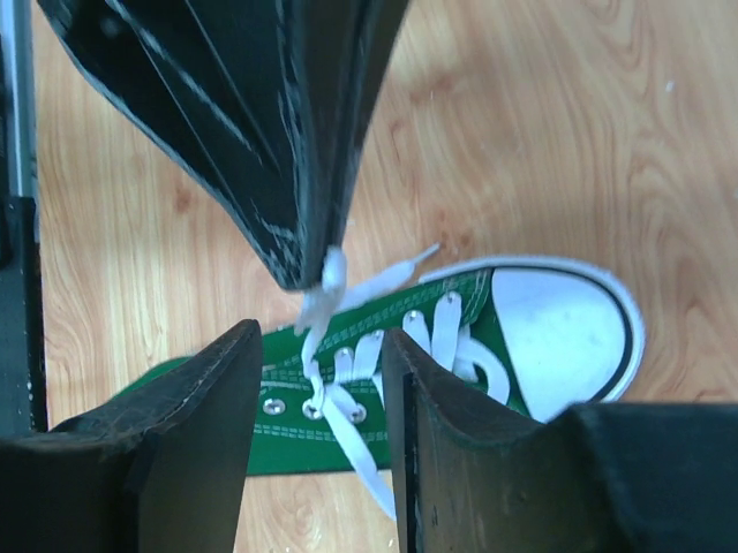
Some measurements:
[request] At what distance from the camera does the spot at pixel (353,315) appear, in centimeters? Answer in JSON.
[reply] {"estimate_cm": 23.2}
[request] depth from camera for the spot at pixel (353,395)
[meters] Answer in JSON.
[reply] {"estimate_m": 0.209}
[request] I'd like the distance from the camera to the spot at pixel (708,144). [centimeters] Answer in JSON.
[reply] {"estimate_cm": 24.9}
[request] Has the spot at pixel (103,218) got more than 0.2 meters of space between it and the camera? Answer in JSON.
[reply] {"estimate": true}
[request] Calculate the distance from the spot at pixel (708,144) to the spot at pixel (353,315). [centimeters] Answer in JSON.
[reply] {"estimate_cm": 19.3}
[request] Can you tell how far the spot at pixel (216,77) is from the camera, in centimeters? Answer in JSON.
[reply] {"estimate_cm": 9.8}
